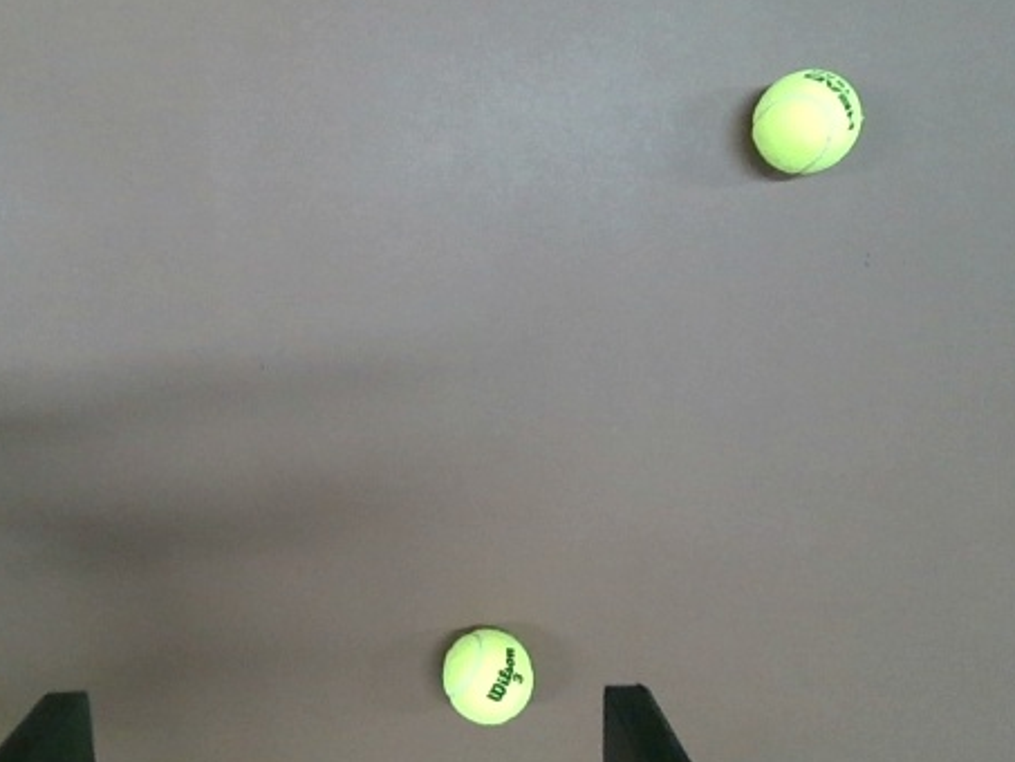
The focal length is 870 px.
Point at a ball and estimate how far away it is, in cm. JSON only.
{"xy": [807, 113], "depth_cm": 55.7}
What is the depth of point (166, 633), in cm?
69.4
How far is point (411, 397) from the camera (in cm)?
65.5
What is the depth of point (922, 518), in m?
0.663
